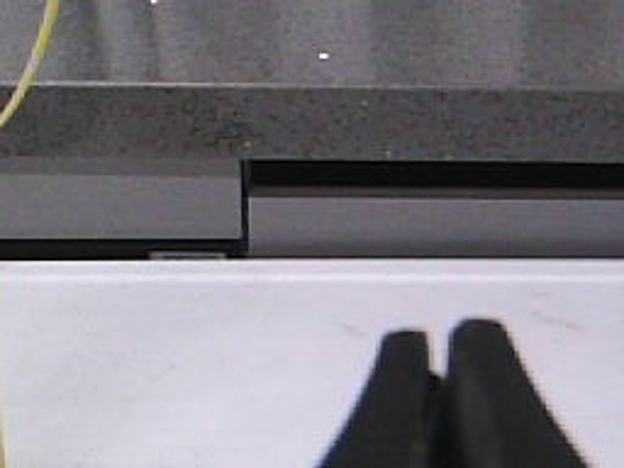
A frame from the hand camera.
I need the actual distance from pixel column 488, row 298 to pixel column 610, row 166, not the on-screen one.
10.6 cm.
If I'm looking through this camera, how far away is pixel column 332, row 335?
55.3 cm.
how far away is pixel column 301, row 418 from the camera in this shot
49.6 cm.
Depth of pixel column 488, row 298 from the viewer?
57.6 cm.
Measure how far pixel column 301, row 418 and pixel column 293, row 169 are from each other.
16.9 cm.
